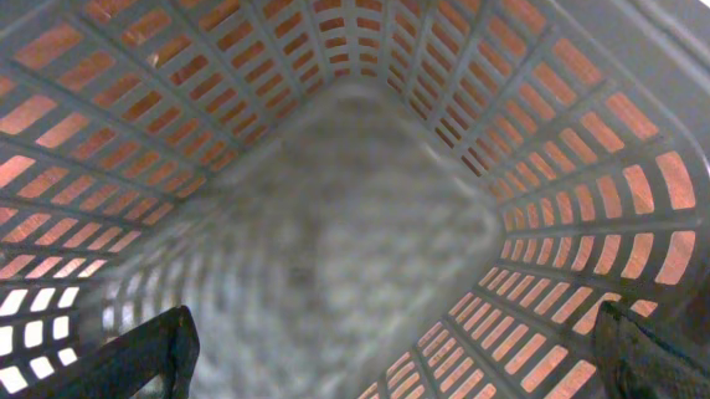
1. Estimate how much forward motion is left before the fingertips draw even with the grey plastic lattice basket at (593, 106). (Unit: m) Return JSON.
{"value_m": 0.120}
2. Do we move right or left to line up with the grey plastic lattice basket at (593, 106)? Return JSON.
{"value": "right"}
